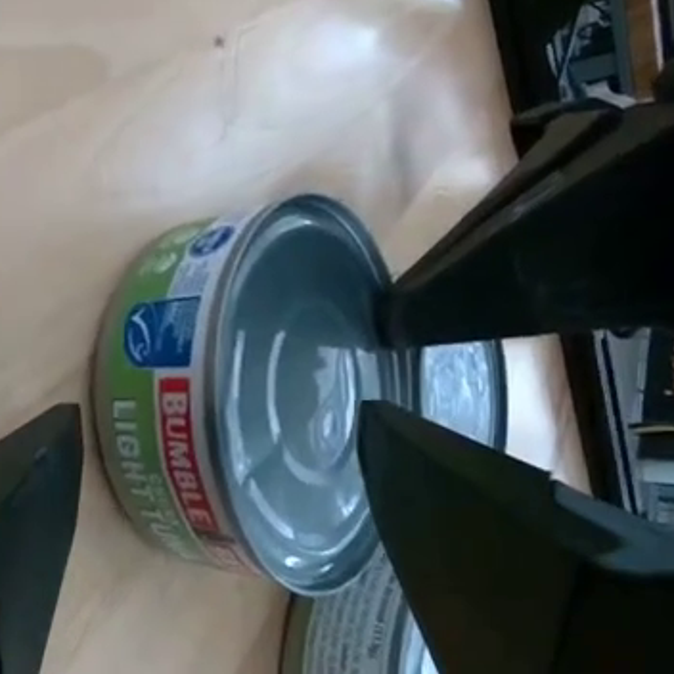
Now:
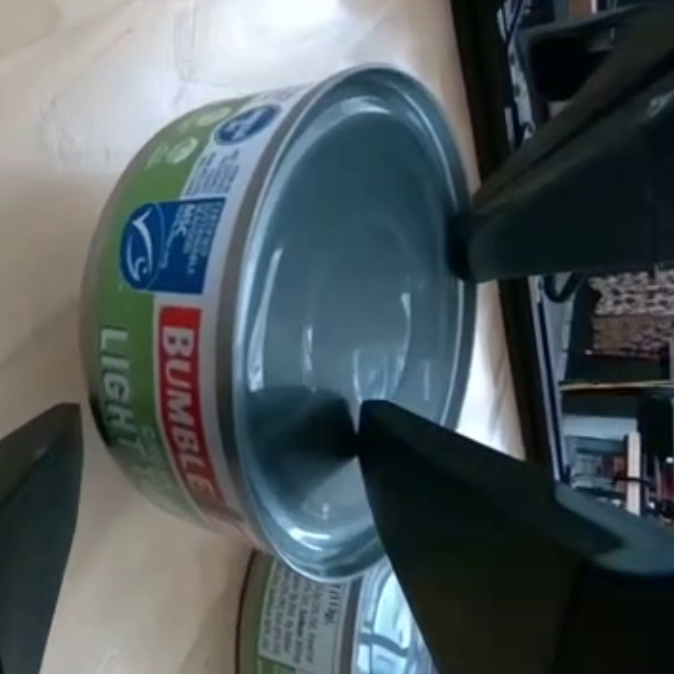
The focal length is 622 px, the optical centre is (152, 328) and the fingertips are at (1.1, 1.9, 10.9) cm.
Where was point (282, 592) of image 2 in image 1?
[323, 628]
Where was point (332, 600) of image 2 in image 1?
[375, 634]
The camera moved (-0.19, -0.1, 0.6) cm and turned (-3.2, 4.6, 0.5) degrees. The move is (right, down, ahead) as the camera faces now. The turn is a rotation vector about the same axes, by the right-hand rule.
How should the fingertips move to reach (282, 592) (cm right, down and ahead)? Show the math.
In image 1: (323, 628)
Lens distortion: small, but the point shifts too little to triangulate reliably
Estimated depth ~ 16.9 cm
Right of the camera = (x - centre x) * depth / focal length = (282 - 152) * 16.9 / 622 = 3.5 cm
Down from the camera = (y - centre y) * depth / focal length = (592 - 328) * 16.9 / 622 = 7.2 cm
Offset = (right, down, depth) - fingertips = (3.5, 7.2, 16.9) - (1.1, 1.9, 10.9) = (2.4, 5.3, 6.0) cm
If I closed now, would that point be between the fingertips? no
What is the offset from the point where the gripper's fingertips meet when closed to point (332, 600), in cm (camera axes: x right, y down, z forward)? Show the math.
In image 1: (375, 634)
Lens distortion: small, but the point shifts too little to triangulate reliably
Estimated depth ~ 16.1 cm
Right of the camera = (x - centre x) * depth / focal length = (332 - 152) * 16.1 / 622 = 4.7 cm
Down from the camera = (y - centre y) * depth / focal length = (600 - 328) * 16.1 / 622 = 7.0 cm
Offset = (right, down, depth) - fingertips = (4.7, 7.0, 16.1) - (1.1, 1.9, 10.9) = (3.6, 5.1, 5.2) cm
If I closed now, would that point be between the fingertips? no
